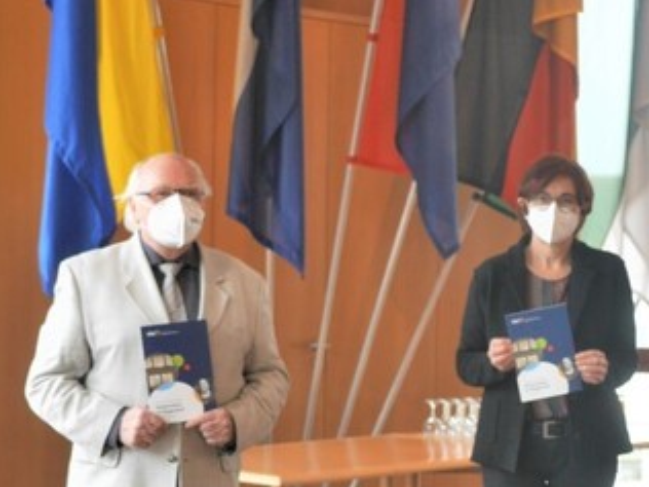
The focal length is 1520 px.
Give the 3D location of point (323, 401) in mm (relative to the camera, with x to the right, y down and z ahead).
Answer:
(-5, 710, 6820)

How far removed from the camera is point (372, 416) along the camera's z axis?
23.1 feet

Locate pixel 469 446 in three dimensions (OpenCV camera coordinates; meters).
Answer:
(0.58, 0.81, 6.04)

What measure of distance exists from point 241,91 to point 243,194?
366mm

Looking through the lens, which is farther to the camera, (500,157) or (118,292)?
(500,157)

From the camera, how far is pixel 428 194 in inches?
230

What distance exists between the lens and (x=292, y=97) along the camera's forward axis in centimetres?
537

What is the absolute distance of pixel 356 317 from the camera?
6938mm

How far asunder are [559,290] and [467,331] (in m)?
0.29

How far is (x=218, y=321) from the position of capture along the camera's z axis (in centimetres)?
360

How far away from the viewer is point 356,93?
7.02m

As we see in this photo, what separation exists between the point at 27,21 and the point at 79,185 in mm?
862

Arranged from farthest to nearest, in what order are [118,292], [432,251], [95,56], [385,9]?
[432,251] → [385,9] → [95,56] → [118,292]

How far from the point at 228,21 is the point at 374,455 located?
2.02m

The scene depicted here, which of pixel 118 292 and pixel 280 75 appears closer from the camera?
pixel 118 292

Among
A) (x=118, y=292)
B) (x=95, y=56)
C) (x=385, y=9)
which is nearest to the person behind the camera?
(x=118, y=292)

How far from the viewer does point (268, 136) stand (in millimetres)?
5375

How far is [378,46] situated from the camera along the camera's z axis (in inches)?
240

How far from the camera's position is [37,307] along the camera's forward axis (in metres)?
5.66

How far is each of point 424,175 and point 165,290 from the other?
2.40 m

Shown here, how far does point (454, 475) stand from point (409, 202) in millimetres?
1648

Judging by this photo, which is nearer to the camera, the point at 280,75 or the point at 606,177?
the point at 280,75

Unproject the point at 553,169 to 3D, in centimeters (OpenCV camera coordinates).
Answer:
(64, -21, 425)
